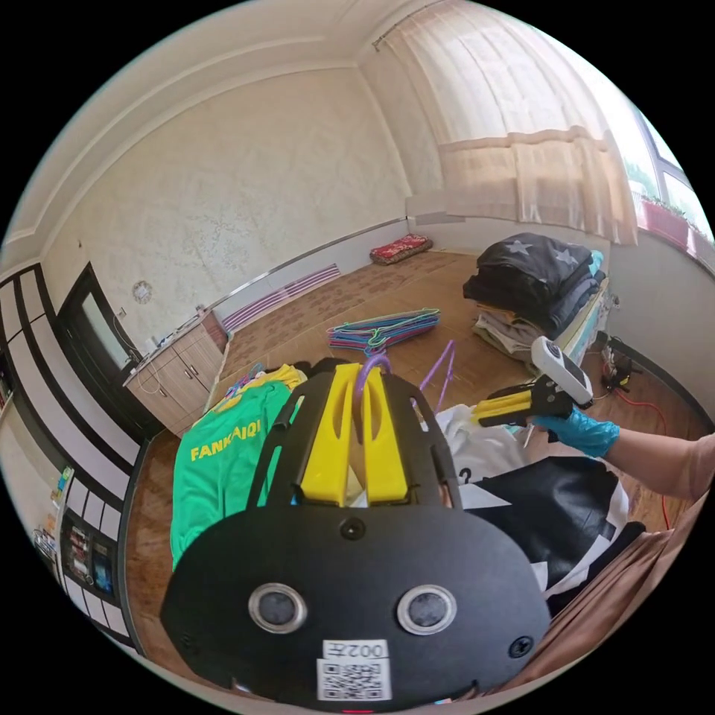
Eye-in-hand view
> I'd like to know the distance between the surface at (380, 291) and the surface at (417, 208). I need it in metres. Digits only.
1.64
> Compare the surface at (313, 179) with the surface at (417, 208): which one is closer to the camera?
surface at (313, 179)
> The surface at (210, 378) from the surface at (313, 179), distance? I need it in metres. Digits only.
2.52
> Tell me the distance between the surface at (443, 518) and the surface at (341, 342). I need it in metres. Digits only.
1.06
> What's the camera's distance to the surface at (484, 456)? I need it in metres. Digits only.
0.41
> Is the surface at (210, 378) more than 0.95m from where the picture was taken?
yes
